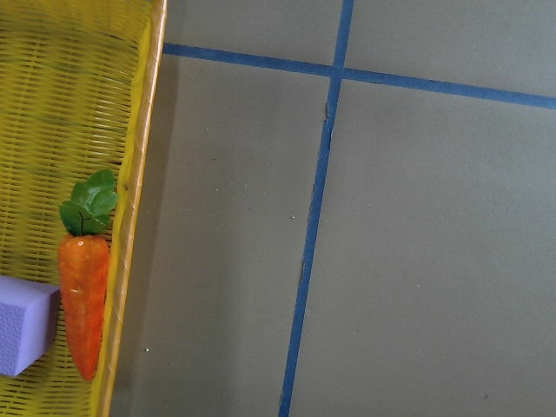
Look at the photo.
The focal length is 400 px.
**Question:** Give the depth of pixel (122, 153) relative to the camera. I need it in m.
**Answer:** 0.374

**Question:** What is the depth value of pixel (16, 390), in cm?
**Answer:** 37.5

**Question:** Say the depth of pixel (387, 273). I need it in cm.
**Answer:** 38.2

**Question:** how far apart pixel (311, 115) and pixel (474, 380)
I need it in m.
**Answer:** 0.299

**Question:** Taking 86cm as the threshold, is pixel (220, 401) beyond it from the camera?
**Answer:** Nope

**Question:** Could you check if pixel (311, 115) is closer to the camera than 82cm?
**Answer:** Yep

